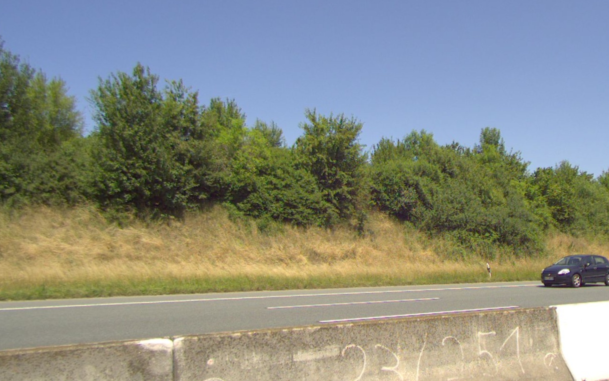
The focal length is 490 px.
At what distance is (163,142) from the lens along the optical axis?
89.4 feet

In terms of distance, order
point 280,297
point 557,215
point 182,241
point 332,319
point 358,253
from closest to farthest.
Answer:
1. point 332,319
2. point 280,297
3. point 182,241
4. point 358,253
5. point 557,215

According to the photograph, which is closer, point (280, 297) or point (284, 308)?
point (284, 308)

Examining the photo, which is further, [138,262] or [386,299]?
[138,262]

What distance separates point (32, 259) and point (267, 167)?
1296 cm

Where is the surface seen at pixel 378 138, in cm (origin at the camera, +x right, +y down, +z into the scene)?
(768, -510, 5054)

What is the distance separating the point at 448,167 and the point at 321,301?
24217 millimetres

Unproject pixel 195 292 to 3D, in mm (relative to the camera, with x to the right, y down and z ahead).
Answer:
(-4023, 3644, 18814)

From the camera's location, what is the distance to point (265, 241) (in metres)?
27.5

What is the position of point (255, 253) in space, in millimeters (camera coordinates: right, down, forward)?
(-2472, 3113, 25744)

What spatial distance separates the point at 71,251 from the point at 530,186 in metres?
32.9

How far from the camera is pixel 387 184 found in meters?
34.0

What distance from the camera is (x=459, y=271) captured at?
2568cm

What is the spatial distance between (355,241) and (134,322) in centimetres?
1971

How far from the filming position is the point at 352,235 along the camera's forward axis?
30393 millimetres

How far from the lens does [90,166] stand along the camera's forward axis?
25.6 meters

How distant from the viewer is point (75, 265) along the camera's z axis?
1930cm

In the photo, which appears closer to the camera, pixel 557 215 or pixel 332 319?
pixel 332 319

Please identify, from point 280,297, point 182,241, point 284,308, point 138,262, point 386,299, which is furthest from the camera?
point 182,241

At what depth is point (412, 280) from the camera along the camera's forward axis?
23.9 metres

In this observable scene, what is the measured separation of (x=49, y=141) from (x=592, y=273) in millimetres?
28874

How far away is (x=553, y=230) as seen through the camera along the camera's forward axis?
3875 centimetres

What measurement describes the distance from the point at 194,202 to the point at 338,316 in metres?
19.0
